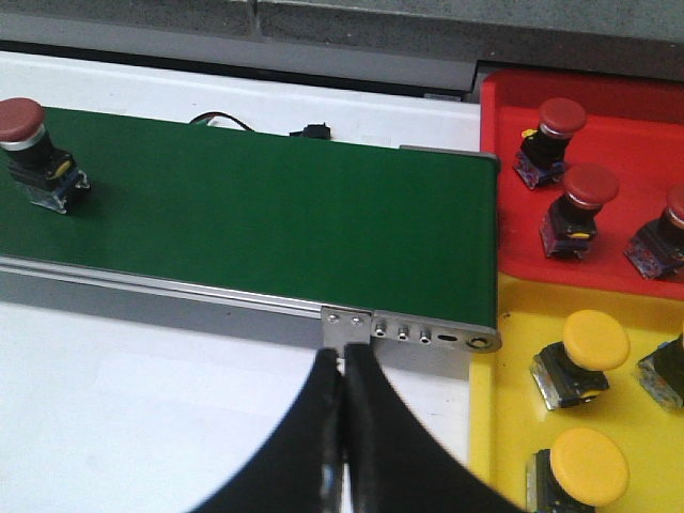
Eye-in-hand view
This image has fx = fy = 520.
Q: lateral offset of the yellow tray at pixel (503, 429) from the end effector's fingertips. 10 cm to the right.
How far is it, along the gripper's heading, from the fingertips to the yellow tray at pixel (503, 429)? Still 19 cm.
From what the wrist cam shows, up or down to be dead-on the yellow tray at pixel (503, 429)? The gripper should go down.
